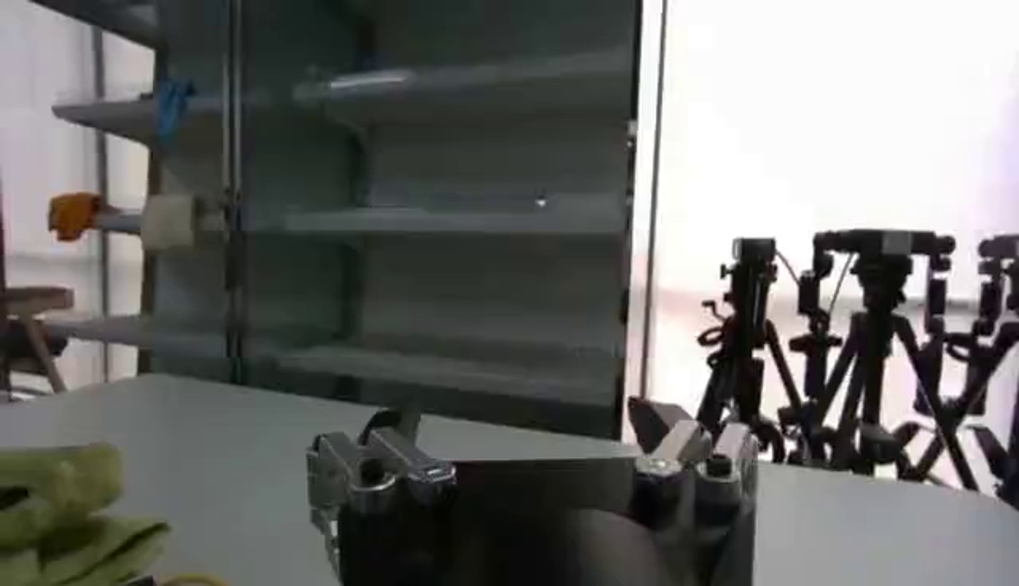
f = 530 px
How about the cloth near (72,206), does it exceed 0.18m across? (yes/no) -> no
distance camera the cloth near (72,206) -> approximately 1.61m
